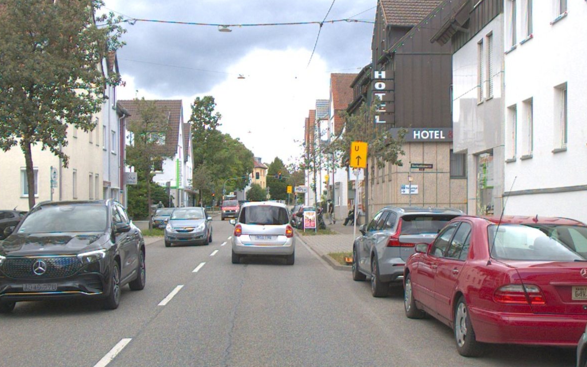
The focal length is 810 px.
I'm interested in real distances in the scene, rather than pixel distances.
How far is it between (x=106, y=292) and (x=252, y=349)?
4.11 m

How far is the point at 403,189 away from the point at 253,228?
1949 centimetres

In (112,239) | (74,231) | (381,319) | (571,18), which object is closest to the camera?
(381,319)

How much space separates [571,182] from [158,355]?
11.7 m

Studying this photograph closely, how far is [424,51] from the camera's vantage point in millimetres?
38918

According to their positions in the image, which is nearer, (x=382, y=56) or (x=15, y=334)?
(x=15, y=334)

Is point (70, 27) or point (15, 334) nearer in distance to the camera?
point (15, 334)

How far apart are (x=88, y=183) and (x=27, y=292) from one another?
31.5m

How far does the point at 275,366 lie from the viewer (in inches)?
307

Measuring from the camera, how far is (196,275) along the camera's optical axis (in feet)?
58.5

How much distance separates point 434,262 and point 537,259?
2374mm

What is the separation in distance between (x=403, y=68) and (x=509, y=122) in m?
17.7

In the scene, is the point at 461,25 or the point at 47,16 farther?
the point at 461,25

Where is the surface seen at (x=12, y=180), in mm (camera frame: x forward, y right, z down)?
(38014, -13270, -120)

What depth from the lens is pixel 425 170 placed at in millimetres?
36890

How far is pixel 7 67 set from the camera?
19.5 metres

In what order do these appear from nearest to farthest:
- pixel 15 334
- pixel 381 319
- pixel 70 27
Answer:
pixel 15 334
pixel 381 319
pixel 70 27

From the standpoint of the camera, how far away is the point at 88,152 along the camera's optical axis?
140ft

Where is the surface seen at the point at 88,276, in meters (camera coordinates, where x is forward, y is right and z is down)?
(11.85, -3.02, 1.31)

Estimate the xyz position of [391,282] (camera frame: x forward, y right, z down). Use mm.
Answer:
(13377, 1619, 1566)

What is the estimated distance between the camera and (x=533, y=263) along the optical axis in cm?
764

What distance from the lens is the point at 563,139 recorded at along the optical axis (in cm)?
1812

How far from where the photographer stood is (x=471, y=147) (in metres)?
25.2
